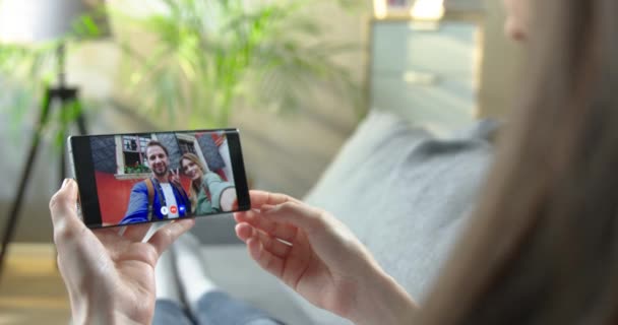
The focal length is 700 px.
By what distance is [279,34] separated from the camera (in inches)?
116

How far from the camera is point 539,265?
33cm

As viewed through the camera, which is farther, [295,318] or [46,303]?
[46,303]

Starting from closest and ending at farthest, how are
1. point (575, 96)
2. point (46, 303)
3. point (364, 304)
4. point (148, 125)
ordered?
point (575, 96) → point (364, 304) → point (46, 303) → point (148, 125)

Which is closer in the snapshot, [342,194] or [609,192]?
[609,192]

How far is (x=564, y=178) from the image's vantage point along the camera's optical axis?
0.31m

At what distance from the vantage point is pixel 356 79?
3156mm

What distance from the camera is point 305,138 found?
3254 mm

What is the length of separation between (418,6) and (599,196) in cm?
275

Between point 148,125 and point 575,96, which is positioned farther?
point 148,125

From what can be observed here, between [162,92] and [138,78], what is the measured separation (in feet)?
0.65

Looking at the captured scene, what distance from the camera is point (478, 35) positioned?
2873mm

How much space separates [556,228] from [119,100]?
9.65ft

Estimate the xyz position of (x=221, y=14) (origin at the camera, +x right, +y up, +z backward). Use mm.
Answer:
(-335, 563, -2674)

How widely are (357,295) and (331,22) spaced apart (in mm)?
2442

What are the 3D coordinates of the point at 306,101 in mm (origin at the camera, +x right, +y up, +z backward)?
(-12, 280, -3193)

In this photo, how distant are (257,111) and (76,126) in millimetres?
787

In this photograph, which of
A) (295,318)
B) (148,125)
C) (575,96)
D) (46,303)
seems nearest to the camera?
(575,96)

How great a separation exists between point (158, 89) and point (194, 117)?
220 millimetres

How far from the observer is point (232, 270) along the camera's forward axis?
150 cm

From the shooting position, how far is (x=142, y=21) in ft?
8.61

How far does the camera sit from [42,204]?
10.3ft

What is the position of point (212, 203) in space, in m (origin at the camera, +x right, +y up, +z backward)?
(-0.12, -0.05, -0.86)
